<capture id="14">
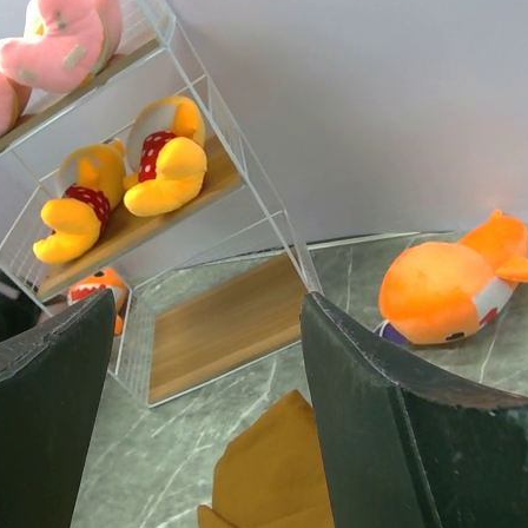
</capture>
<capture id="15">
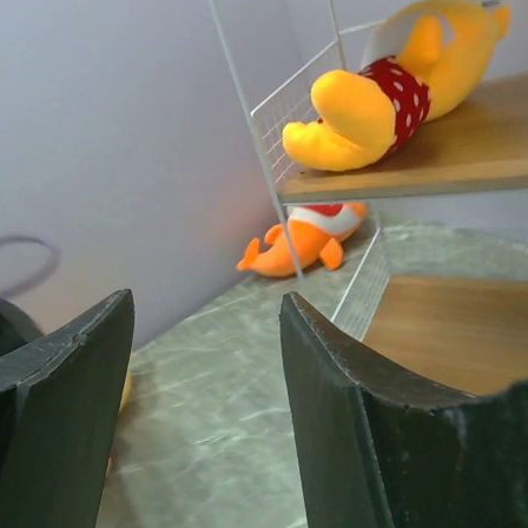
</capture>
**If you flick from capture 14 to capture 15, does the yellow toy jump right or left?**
right

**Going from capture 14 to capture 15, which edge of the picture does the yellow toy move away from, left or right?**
left

